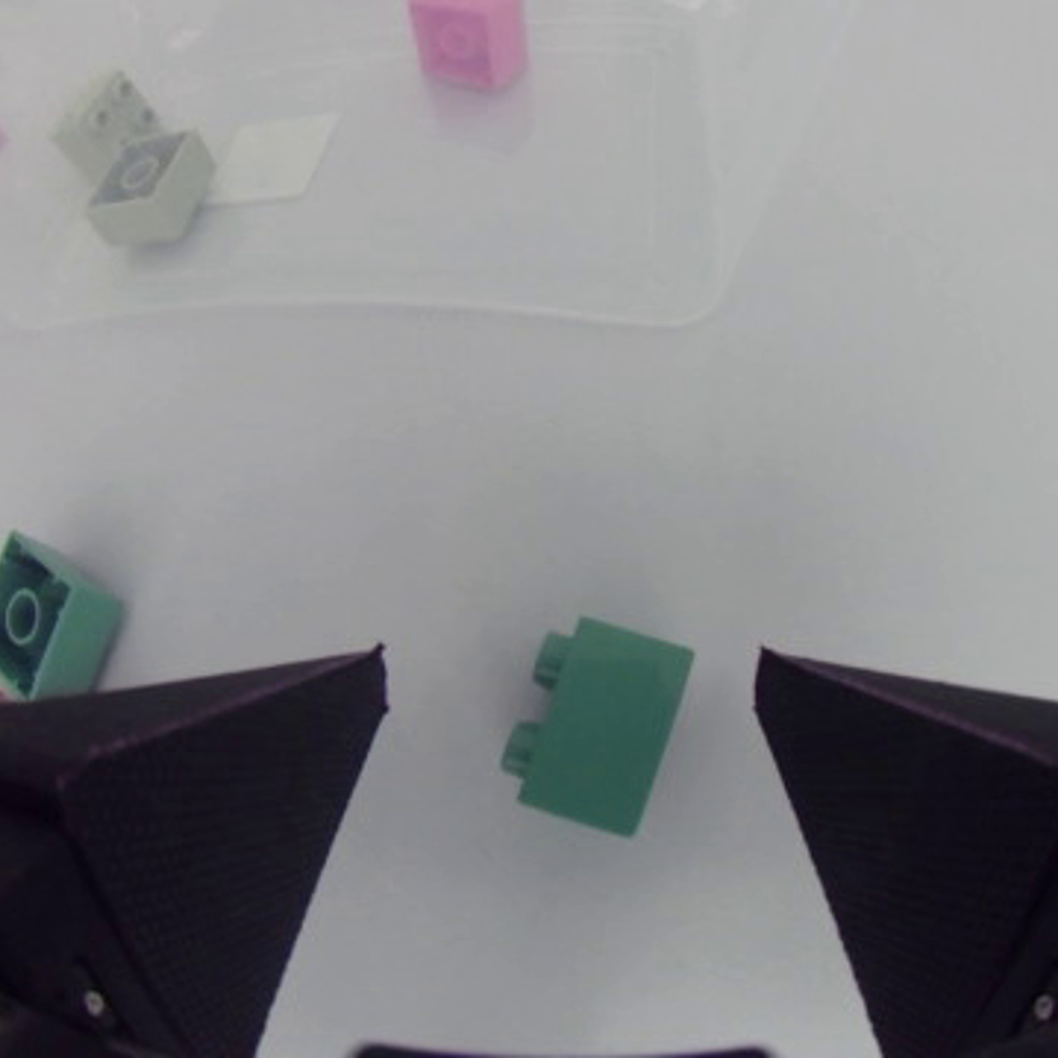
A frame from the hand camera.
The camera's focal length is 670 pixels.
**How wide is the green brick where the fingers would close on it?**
About 0.8 inches, judging by the image.

